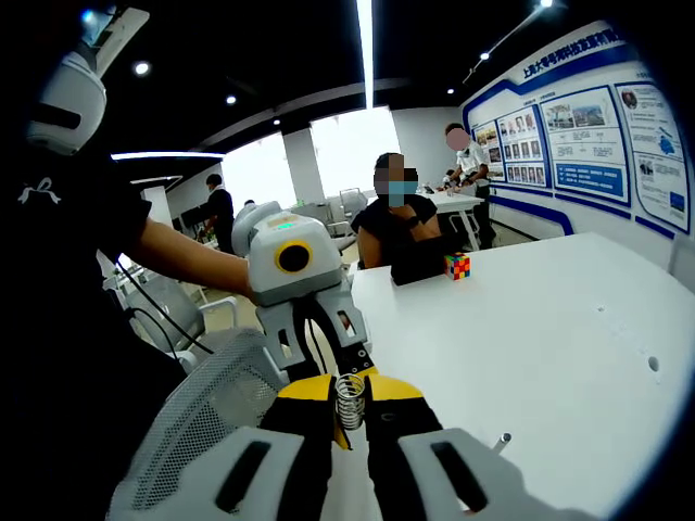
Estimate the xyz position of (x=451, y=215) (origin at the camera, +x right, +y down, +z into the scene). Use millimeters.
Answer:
(1018, -549, 2140)

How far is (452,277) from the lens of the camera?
1.935ft

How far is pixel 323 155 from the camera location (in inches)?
168.54

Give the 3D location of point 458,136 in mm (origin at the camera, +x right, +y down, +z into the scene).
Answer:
(1190, -1475, 2028)

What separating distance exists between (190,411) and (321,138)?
4.91m

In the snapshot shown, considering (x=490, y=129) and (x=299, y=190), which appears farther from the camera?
(x=299, y=190)

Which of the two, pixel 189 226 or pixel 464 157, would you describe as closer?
pixel 464 157

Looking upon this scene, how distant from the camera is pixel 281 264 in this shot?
162mm

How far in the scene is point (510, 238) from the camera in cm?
279.8

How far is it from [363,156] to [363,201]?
0.93 m

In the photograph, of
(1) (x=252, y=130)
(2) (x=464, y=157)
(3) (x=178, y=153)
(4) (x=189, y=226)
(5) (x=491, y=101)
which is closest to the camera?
(2) (x=464, y=157)

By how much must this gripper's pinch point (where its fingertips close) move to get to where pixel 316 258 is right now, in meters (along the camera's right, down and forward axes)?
(-0.031, -0.070, 0.048)

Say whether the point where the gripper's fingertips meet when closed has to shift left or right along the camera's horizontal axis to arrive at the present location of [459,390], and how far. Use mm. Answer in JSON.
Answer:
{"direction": "right", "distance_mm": 153}

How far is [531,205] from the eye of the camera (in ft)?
7.76

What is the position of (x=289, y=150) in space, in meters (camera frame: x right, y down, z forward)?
(-1.315, -2.529, 4.289)

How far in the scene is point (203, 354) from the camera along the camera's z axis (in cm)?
100.3

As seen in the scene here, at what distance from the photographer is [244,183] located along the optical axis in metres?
4.62

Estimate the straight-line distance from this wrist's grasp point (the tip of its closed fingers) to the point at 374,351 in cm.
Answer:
29.6

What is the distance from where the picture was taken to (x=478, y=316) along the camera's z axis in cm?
41.6

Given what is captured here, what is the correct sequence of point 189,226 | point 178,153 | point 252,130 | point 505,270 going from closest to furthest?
point 505,270 → point 178,153 → point 252,130 → point 189,226

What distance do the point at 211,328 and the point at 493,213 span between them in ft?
15.69

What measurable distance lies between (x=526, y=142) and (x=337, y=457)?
3513 mm

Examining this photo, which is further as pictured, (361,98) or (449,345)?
(361,98)

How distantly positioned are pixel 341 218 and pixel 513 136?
3.60 m

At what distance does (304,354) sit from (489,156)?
14.454ft

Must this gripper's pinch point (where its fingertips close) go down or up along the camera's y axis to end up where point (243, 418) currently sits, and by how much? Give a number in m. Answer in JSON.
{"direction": "down", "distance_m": 0.121}

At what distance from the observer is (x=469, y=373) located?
293 millimetres
